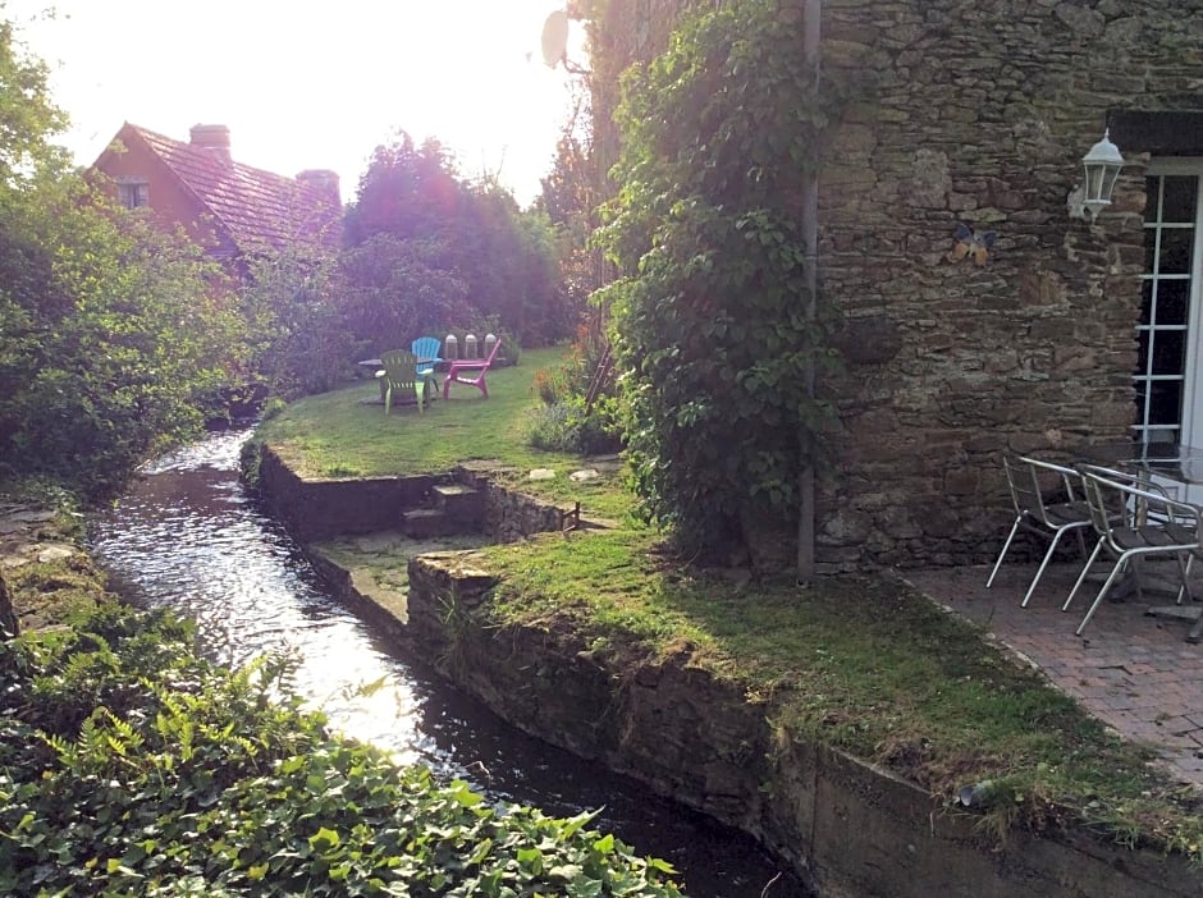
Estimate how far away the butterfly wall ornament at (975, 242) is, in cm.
571.1
